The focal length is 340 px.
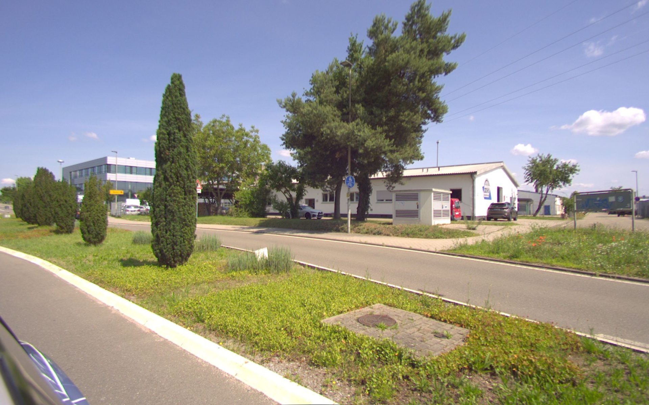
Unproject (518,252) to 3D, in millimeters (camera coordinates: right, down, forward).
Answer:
(5058, 1269, 8569)

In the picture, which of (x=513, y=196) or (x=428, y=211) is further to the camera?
(x=513, y=196)

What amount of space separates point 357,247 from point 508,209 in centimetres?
2246

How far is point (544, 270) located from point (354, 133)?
9527 millimetres

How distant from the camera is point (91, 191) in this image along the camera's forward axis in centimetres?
1202

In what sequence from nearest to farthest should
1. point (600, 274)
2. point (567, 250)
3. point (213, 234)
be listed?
1. point (600, 274)
2. point (567, 250)
3. point (213, 234)

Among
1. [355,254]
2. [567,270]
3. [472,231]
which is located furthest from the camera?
[472,231]

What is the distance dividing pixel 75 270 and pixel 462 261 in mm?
9363

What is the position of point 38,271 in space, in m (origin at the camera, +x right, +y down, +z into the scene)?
(-6.68, 1.63, 8.02)

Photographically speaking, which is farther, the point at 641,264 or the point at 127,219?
the point at 127,219

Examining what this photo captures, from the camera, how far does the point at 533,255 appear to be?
27.6 feet

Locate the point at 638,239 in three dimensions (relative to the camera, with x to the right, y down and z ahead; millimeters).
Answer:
(7572, 886, 8007)

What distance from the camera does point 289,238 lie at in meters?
15.3

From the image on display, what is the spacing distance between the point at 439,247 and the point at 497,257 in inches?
89.5

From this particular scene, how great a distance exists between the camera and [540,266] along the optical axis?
7.79 m

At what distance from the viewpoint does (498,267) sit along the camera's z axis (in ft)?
25.8

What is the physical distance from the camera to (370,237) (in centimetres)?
1458

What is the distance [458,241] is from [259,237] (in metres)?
8.67

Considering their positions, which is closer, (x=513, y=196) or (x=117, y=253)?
(x=117, y=253)

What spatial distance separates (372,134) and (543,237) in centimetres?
812

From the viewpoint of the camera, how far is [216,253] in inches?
408

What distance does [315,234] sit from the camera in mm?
16615

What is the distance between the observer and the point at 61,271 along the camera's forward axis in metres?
7.51
